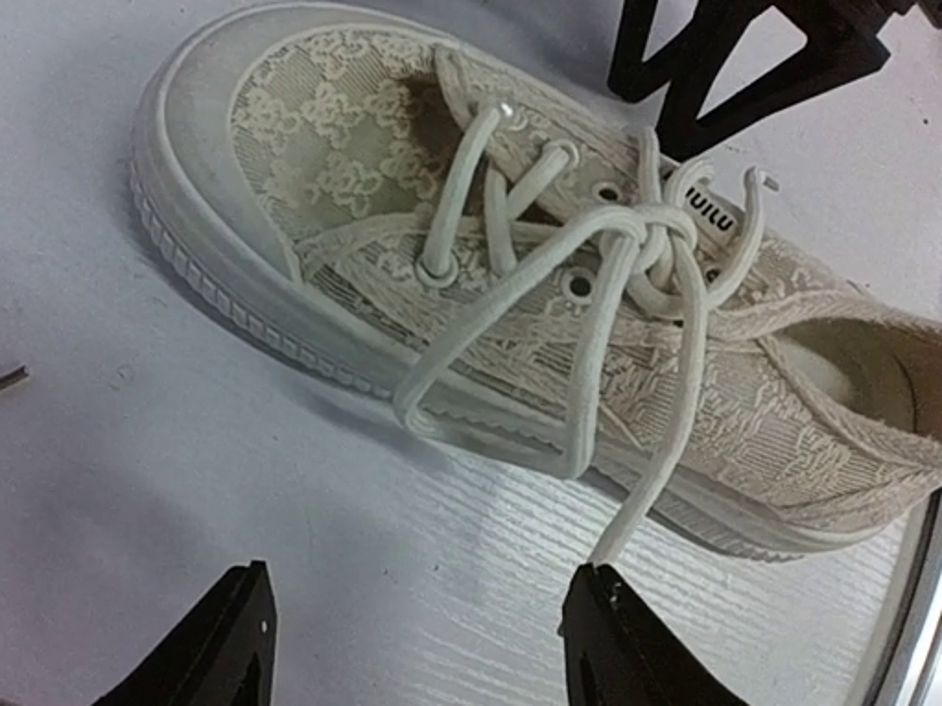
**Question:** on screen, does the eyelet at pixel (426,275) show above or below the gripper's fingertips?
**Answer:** above

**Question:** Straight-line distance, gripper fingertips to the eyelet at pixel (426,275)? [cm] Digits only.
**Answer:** 6.4

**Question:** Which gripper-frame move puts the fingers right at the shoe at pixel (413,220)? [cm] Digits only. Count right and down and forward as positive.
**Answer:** (-0.4, -3.9, 6.5)

